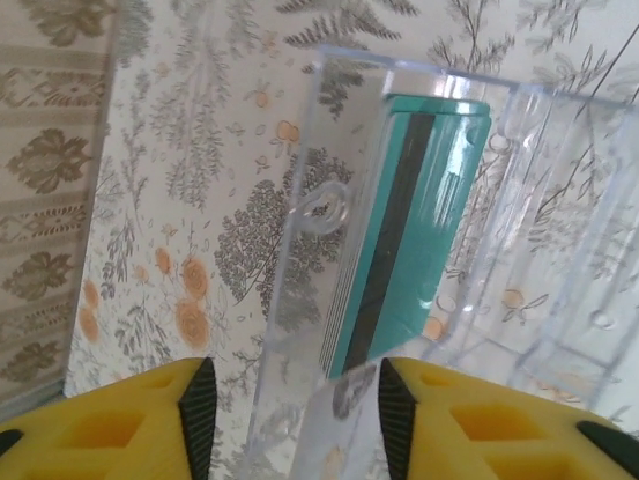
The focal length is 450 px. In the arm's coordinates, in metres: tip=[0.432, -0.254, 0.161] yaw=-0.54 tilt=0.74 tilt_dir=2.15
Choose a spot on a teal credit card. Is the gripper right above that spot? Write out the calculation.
Teal credit card: at (439, 134)
Spot straight below the gripper: (445, 283)
Gap right in the picture ≈ 0.006 m
Gap up in the picture ≈ 0.051 m
Picture right, in the arm's axes = (cos(yaw), sin(yaw)) = (cos(-0.54), sin(-0.54)) = (0.858, -0.514)
Picture up, in the arm's axes = (-sin(yaw), cos(yaw)) = (0.514, 0.858)
Move = gap right × picture right + gap up × picture up = 0.006 × (0.858, -0.514) + 0.051 × (0.514, 0.858) = (0.031, 0.041) m
Target = tip + move = (0.432, -0.254) + (0.031, 0.041) = (0.463, -0.213) m
Length of the move = √(0.031² + 0.041²) = 0.051 m
Lined up (within 0.02 m)? 0.051 ≥ 0.02, so no
